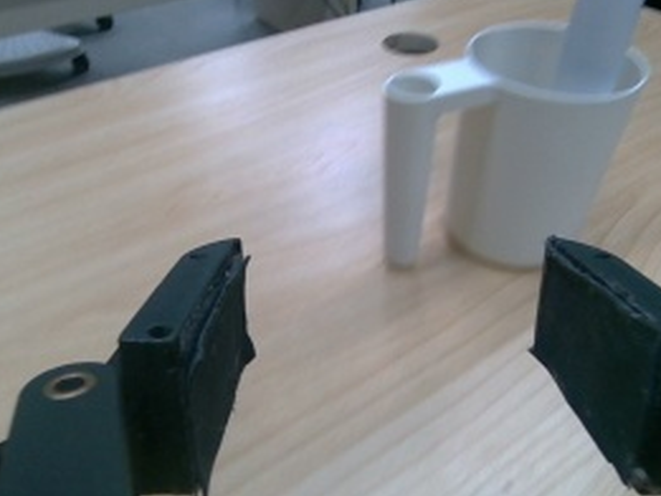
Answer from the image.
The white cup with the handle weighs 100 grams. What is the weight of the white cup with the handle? 100 grams
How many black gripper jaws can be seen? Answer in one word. Two
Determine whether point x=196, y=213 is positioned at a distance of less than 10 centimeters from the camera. No.
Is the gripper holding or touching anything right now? No, its jaws are open and empty.
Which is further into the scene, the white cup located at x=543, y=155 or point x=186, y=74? Point x=186, y=74.
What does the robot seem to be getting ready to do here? Picking up a white cup
